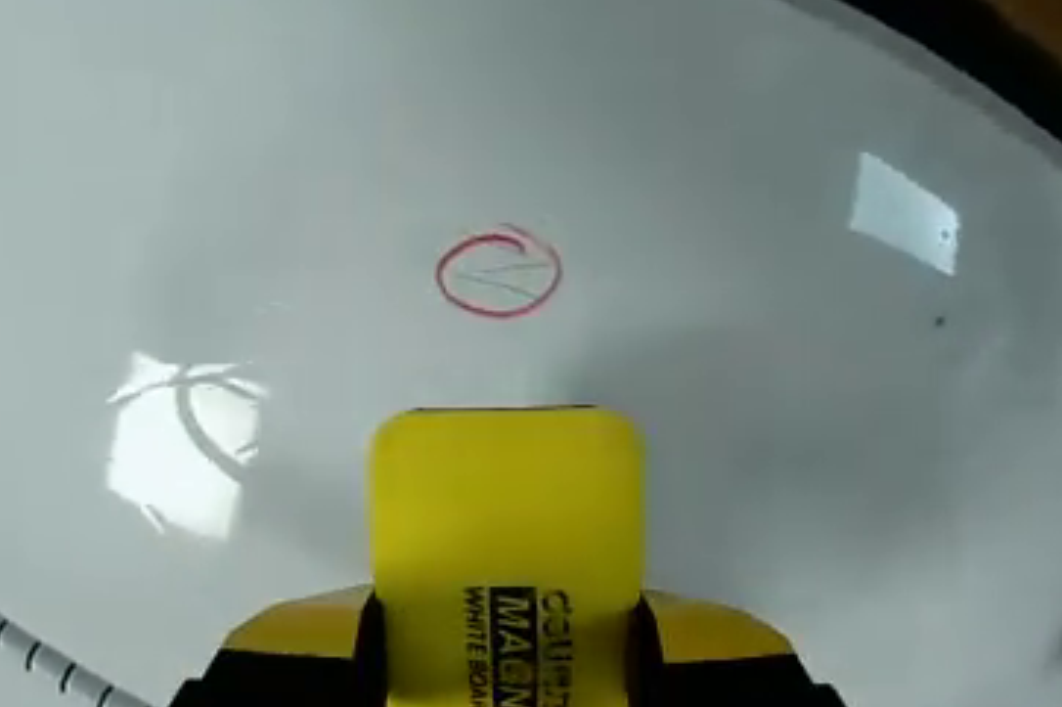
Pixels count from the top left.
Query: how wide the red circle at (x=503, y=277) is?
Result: 4.0 centimetres
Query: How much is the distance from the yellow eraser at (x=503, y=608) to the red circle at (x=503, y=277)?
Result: 12.0 centimetres
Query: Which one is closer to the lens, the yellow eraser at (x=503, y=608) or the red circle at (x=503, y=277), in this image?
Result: the yellow eraser
